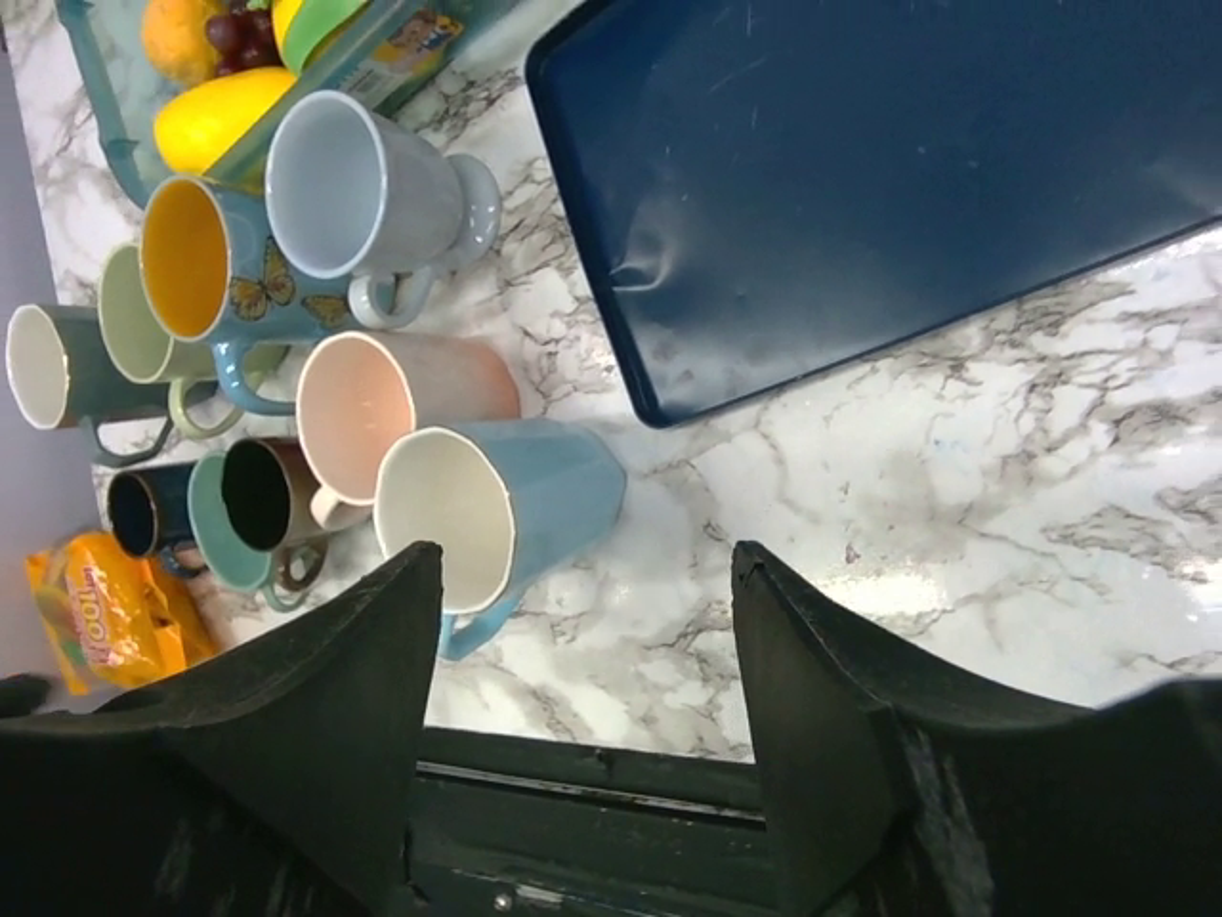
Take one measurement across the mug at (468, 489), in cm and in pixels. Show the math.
Actual span ≈ 8.3 cm
Opposite edges: (417, 432), (543, 573)
Apparent span = √((543 − 417)² + (573 − 432)²) = 189 px
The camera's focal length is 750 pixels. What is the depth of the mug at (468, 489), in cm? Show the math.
Depth = focal length × actual span / apparent span = 750 × 8.3 / 189 = 32.9 cm
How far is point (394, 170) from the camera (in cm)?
34.2
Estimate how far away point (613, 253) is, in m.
0.388
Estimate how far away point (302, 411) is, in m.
0.393
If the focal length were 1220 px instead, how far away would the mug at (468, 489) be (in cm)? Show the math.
Depth = focal length × actual span / apparent span = 1220 × 8.3 / 189 = 53.6 cm
